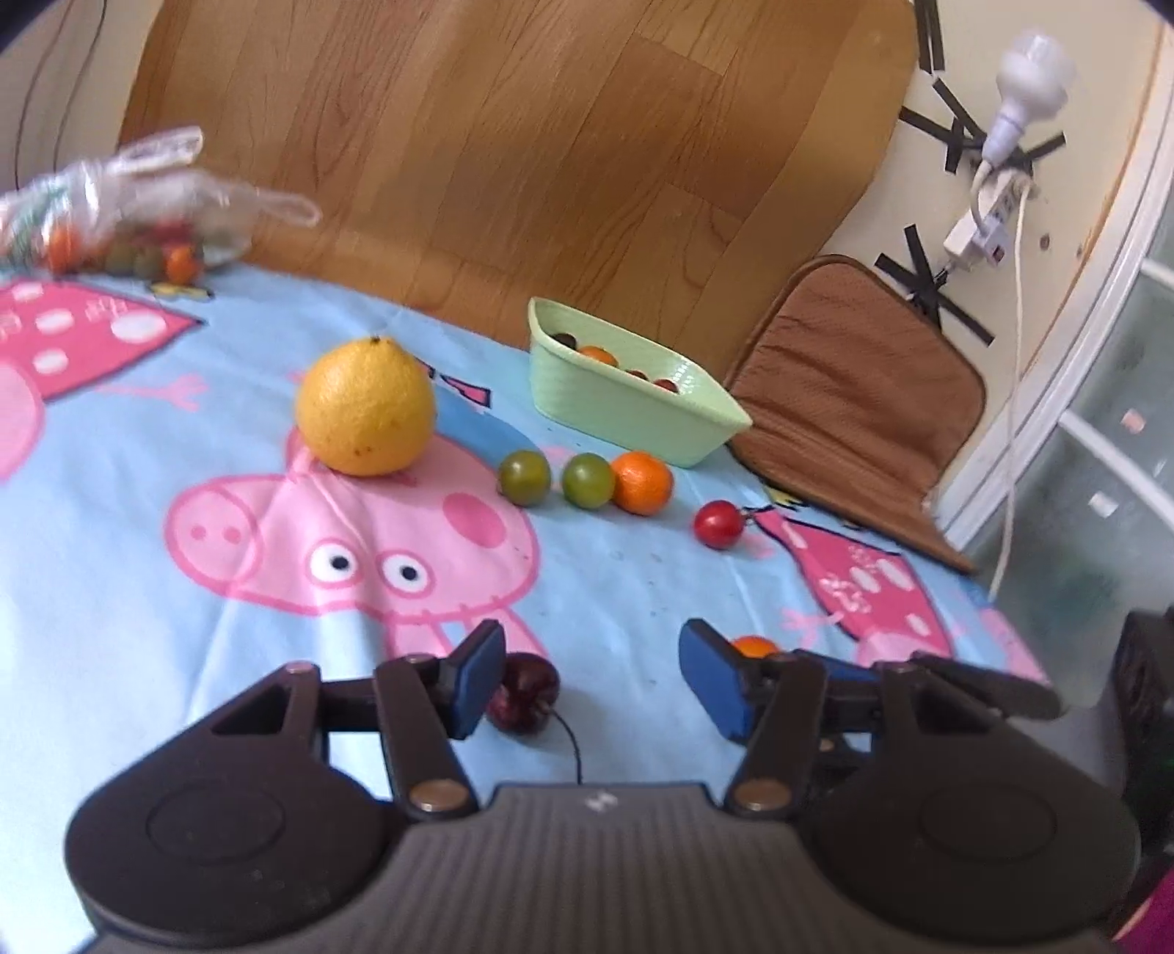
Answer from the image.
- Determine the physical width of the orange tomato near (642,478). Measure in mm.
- 32 millimetres
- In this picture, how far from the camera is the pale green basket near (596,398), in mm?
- 353 millimetres
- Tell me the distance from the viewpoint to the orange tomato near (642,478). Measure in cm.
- 29.5 centimetres
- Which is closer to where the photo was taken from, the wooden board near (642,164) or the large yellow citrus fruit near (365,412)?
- The large yellow citrus fruit
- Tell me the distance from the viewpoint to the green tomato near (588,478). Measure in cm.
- 28.1 centimetres
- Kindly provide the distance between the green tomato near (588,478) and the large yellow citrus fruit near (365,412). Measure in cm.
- 12.0 centimetres
